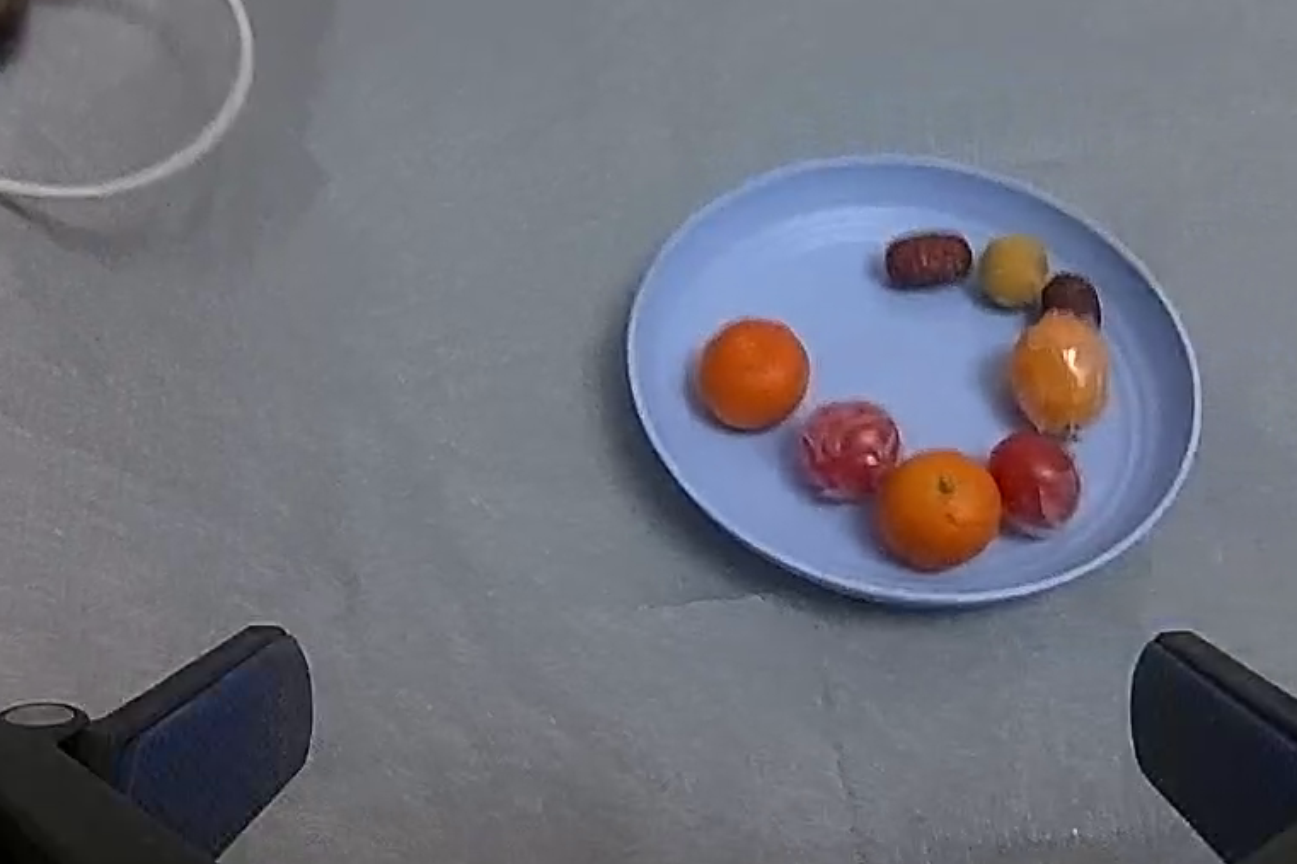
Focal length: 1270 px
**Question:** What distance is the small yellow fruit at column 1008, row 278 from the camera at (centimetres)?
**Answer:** Depth: 46.1 centimetres.

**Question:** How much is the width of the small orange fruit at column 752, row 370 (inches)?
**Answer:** I'd put it at 1.5 inches.

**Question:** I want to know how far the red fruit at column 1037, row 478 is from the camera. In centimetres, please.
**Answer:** Depth: 39.0 centimetres.

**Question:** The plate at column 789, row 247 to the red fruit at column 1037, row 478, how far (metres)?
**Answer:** It comes to 0.140 metres.

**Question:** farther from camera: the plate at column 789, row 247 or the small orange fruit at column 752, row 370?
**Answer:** The plate is farther.

